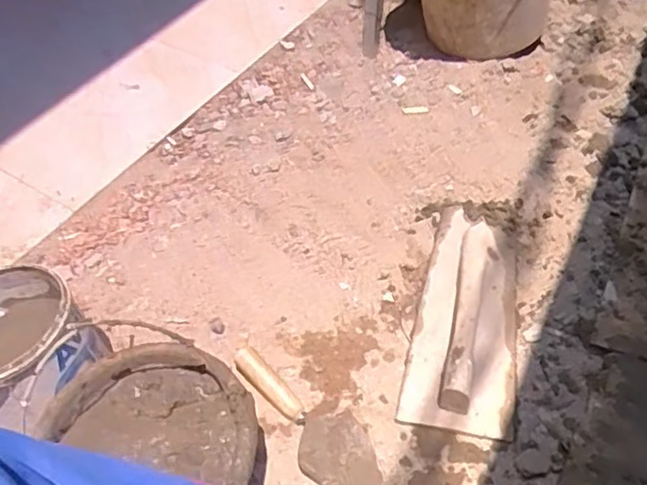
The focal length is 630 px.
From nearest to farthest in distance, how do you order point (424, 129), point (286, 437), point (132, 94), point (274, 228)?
point (286, 437) < point (274, 228) < point (424, 129) < point (132, 94)

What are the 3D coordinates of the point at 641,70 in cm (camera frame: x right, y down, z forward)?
(64.9, -35.0, 128.4)

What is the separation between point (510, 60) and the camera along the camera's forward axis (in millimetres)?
1292

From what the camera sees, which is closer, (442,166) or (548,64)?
(442,166)

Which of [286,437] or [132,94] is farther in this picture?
[132,94]

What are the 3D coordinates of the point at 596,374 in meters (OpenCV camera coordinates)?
(0.374, 0.181, 0.859)

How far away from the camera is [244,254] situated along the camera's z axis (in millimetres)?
1043

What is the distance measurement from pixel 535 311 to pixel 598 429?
8.04 inches

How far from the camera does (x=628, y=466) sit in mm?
760

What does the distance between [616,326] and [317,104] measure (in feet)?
2.299

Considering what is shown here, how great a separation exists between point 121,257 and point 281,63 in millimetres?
594

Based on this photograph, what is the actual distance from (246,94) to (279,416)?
28.67 inches

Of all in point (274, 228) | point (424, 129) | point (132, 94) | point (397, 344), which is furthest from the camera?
point (132, 94)

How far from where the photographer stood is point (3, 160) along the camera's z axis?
128.8 centimetres

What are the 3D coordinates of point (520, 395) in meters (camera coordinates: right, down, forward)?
(0.267, 0.208, 0.849)

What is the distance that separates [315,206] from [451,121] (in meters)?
0.337

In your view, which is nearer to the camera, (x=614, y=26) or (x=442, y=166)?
(x=442, y=166)

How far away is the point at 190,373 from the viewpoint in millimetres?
749

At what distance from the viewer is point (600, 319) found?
917mm

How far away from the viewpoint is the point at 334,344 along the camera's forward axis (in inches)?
35.96

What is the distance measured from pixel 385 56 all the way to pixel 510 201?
0.480 meters

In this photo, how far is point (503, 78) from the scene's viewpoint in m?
1.265

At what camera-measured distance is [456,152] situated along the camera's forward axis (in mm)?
1166
